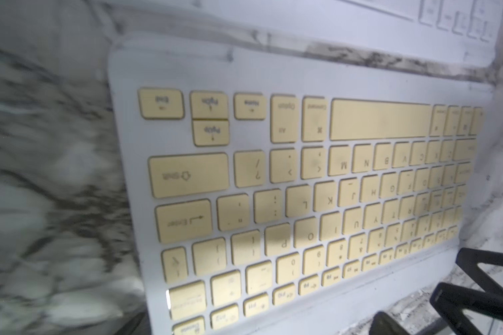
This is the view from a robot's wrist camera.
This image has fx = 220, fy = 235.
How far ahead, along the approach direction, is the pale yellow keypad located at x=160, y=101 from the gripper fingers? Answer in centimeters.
1.9cm
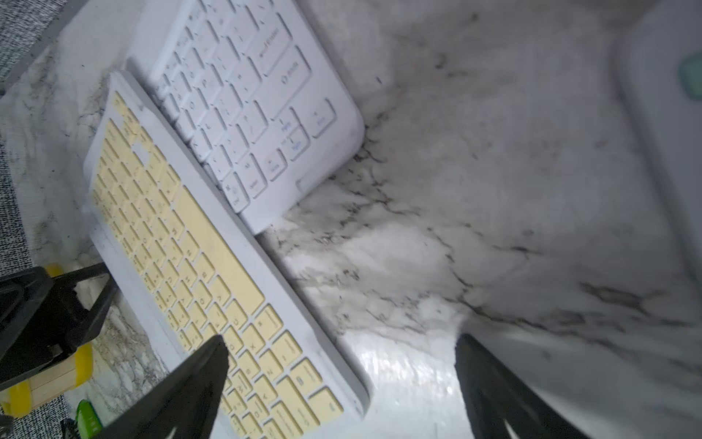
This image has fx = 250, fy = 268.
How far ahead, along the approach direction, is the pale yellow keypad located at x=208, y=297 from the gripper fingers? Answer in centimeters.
5.9cm
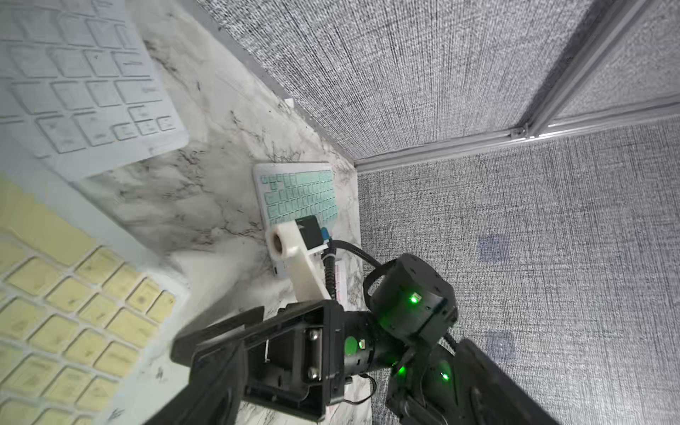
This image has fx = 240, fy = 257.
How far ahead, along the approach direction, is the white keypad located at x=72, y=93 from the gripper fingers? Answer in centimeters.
10.2cm
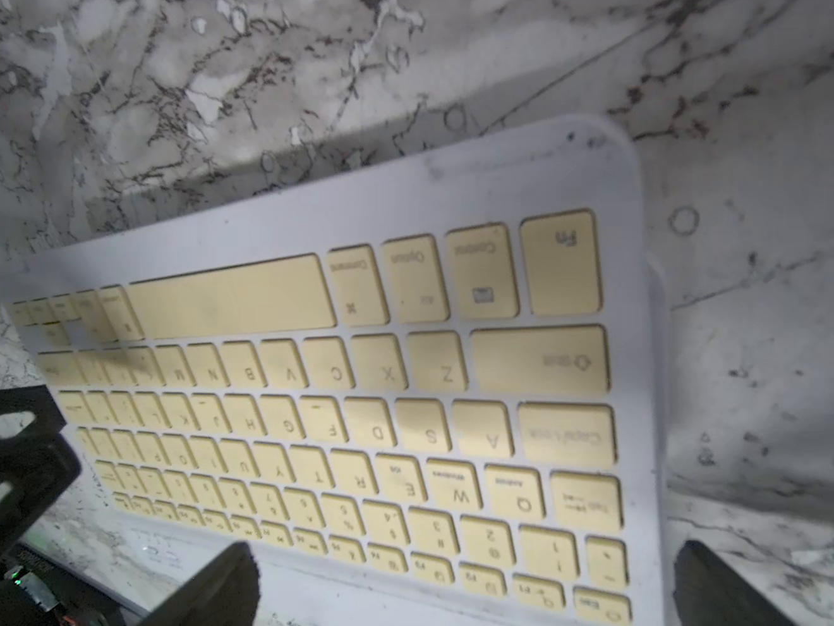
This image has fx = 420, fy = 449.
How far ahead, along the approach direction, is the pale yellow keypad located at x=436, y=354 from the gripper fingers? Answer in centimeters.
2.6cm
